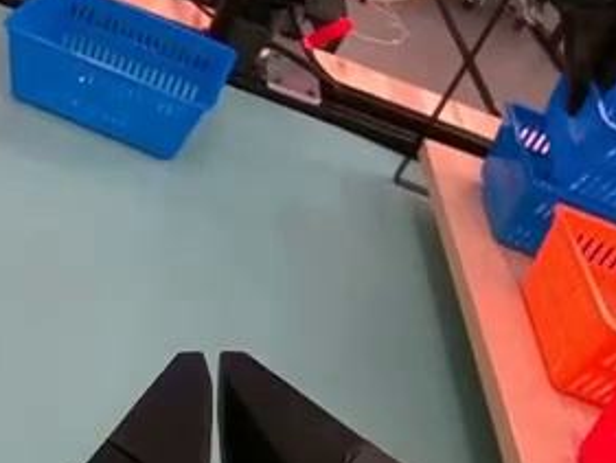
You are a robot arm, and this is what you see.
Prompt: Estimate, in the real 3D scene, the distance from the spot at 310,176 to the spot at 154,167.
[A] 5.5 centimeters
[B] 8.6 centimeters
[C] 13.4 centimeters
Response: C

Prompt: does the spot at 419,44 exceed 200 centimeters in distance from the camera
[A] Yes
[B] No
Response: A

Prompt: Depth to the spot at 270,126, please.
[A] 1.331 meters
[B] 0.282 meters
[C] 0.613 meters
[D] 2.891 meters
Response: C

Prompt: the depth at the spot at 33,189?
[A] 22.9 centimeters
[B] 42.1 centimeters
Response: B

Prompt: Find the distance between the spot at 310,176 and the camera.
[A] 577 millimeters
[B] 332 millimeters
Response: A

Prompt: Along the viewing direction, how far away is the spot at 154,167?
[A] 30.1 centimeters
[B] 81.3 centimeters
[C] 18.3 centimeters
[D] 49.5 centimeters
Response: D

